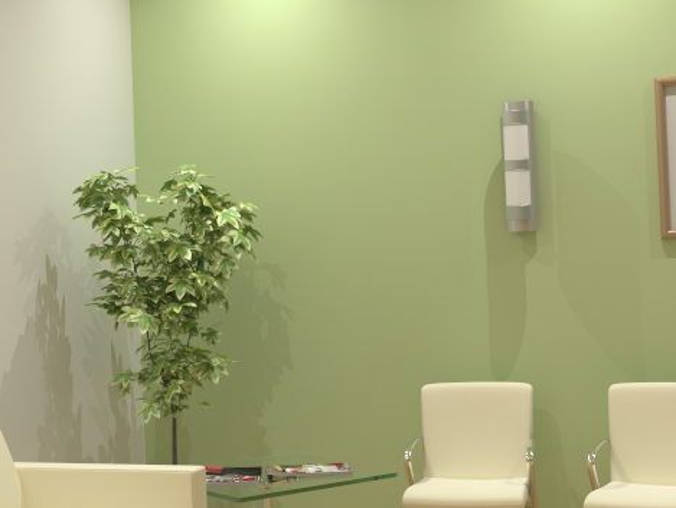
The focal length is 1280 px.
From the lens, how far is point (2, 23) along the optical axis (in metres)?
5.24

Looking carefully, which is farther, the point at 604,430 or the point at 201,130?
the point at 201,130

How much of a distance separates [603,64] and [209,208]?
6.07 ft

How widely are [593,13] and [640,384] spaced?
1.63 metres

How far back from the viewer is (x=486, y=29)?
5.78 metres

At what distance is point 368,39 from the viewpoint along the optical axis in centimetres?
596

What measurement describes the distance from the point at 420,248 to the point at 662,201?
3.60ft

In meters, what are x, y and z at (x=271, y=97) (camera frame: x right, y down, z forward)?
(-0.32, -0.75, 6.11)

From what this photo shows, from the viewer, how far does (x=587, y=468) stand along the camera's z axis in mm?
5659

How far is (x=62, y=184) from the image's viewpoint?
567 centimetres

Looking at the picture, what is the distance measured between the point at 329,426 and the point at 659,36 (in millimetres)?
2313

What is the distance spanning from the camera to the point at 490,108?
578 cm

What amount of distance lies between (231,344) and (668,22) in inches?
98.4

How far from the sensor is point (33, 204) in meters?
5.43

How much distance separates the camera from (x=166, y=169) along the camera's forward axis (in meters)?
6.28

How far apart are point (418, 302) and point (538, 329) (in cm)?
56

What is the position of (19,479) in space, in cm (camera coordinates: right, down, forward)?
(-114, 81, 457)

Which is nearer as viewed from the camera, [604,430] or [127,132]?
[604,430]

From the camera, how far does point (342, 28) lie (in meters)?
6.00

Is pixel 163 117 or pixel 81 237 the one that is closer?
pixel 81 237

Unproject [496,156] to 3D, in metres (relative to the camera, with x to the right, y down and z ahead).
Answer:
(0.71, -0.44, 5.78)
